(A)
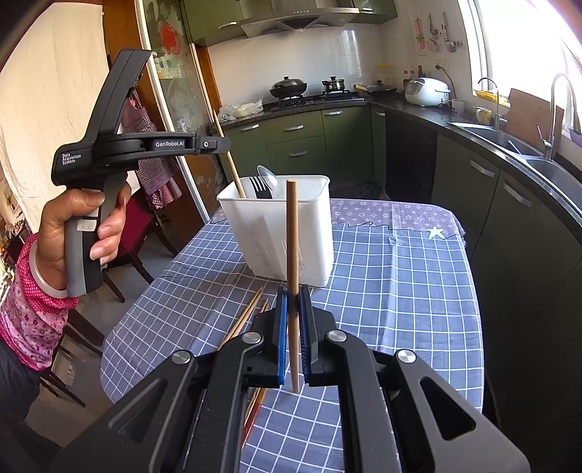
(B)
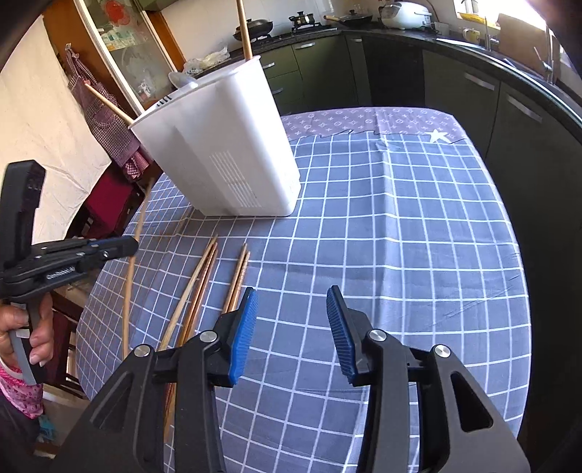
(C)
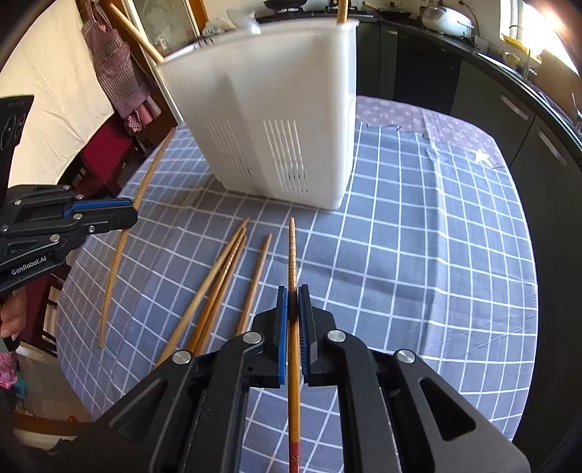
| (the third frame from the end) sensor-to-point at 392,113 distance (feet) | 3.7 |
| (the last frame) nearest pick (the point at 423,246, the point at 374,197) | point at 423,246 |
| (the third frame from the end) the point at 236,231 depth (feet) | 1.0 |
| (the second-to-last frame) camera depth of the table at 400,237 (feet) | 0.6 |
